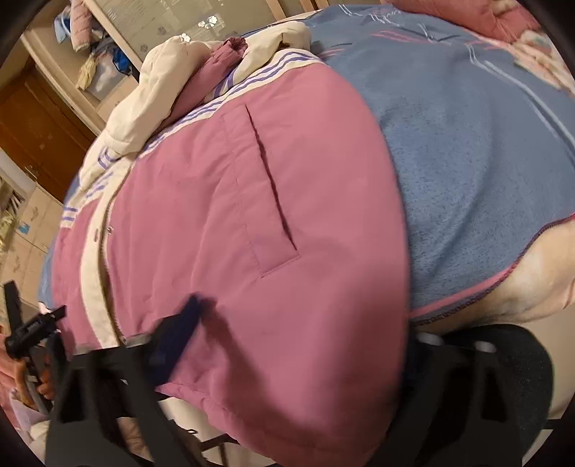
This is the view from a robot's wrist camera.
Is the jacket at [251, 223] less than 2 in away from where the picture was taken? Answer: No.
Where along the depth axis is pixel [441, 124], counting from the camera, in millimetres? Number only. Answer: 92
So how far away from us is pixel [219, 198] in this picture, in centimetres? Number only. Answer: 12.1
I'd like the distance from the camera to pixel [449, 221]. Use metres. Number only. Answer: 0.080
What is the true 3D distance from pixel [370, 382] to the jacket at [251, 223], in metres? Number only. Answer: 0.087
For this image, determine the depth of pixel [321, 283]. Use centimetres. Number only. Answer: 8.5
